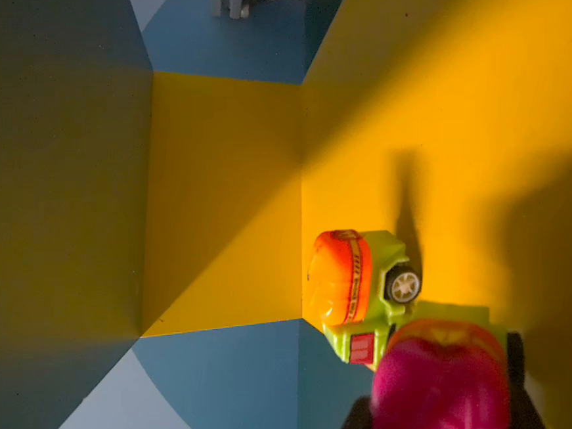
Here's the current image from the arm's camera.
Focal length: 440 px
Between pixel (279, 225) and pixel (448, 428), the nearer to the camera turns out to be pixel (448, 428).
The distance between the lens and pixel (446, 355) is 3in.
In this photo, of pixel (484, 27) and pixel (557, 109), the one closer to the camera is pixel (557, 109).
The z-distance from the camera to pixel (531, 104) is 4in.
